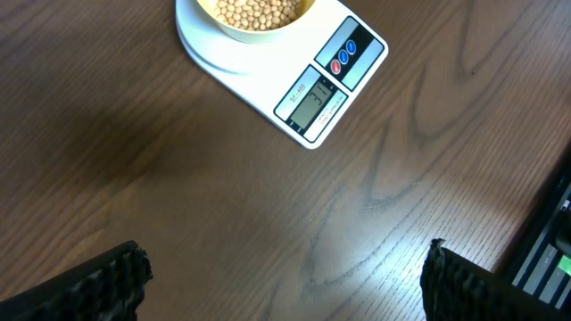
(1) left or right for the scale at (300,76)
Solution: Right.
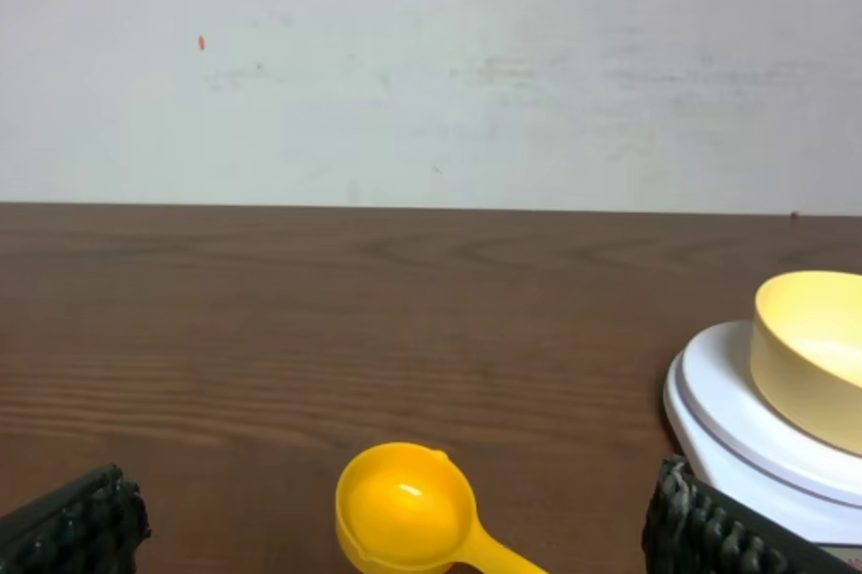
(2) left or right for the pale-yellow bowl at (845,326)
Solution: Right.
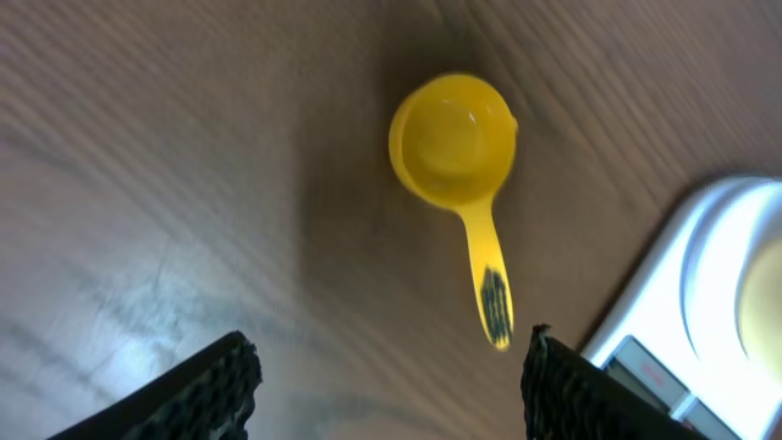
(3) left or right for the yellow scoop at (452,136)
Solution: Right.
